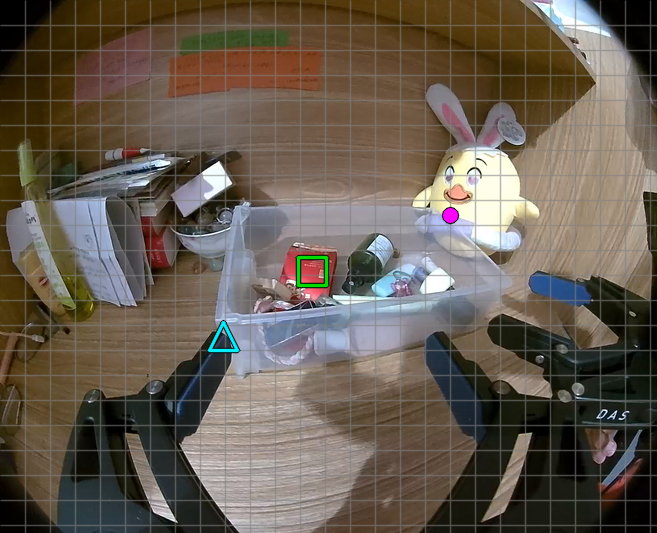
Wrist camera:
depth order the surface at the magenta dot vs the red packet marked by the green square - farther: The surface at the magenta dot.
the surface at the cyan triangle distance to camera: 10.2cm.
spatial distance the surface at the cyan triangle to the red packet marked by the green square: 17.2cm.
